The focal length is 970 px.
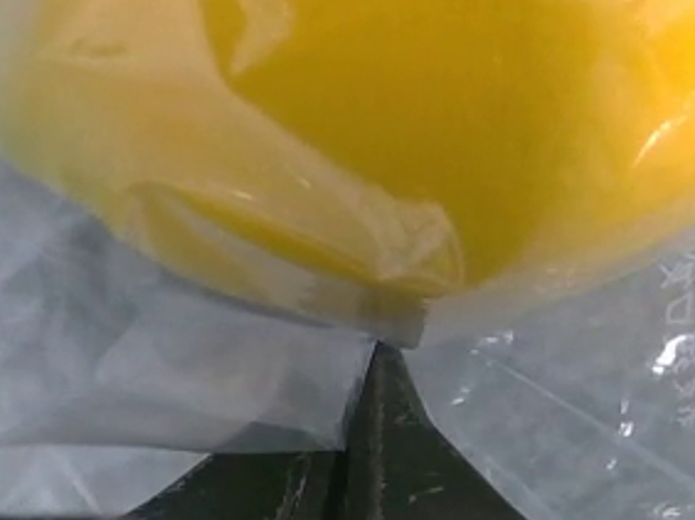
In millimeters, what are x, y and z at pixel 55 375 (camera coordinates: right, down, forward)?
(-45, 18, 152)

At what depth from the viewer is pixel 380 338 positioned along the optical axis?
140 millimetres

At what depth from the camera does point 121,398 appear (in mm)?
154

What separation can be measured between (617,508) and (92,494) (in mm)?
100

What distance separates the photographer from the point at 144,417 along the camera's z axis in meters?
0.16

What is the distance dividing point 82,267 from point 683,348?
0.342 ft

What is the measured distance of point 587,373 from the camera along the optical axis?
6.69 inches

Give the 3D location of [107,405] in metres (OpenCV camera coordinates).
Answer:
(-0.038, 0.023, 0.155)

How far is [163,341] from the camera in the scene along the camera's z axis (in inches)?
5.88

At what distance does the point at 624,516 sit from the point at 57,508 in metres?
0.11

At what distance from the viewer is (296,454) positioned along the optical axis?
0.10 metres

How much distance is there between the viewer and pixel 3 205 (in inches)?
5.37

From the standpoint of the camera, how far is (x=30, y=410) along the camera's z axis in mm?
154

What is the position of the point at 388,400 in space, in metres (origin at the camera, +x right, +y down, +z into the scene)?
(0.005, 0.017, 0.114)

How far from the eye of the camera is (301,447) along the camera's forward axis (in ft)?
0.33
